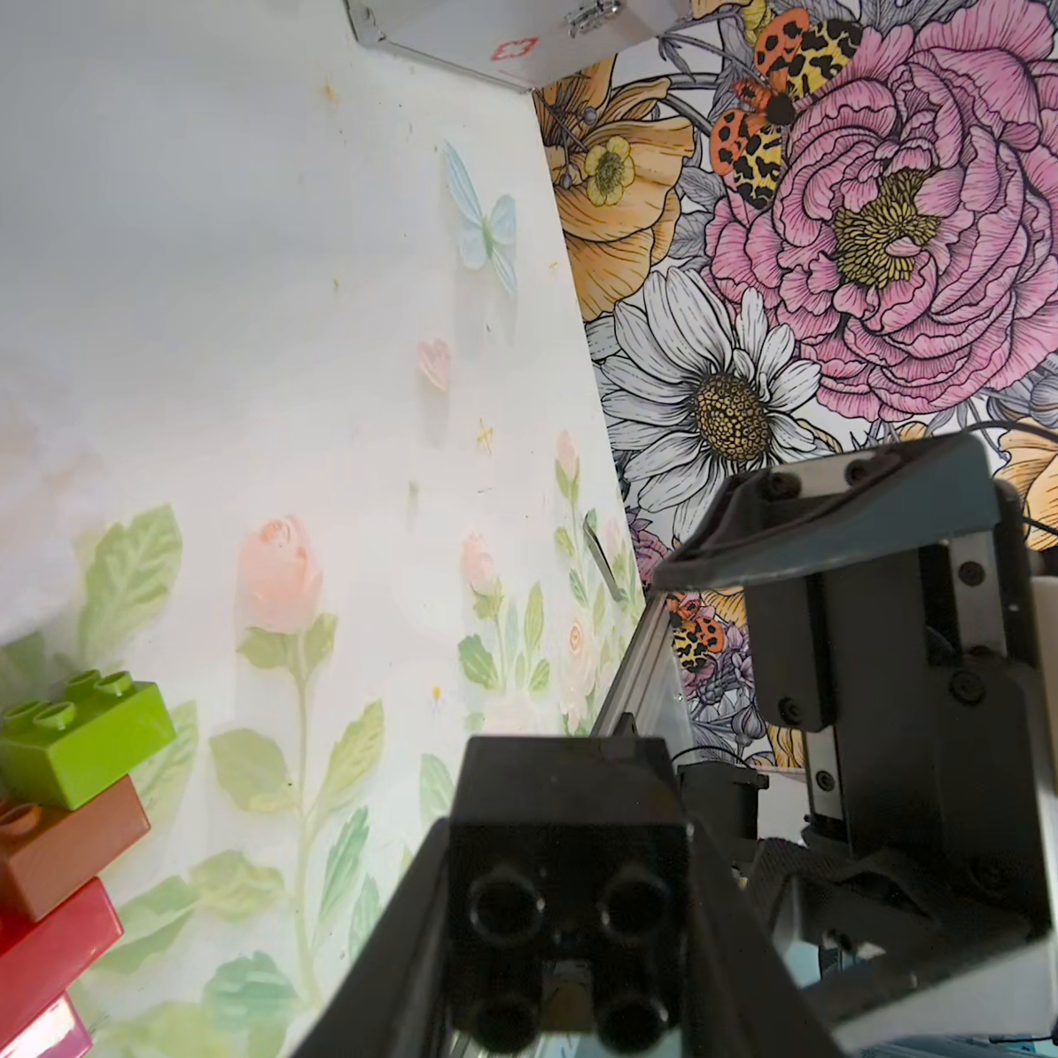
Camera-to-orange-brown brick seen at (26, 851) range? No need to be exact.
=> 0.16 metres
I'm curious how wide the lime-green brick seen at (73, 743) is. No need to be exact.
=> 0.03 metres
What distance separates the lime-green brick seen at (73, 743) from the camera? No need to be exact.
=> 0.17 metres
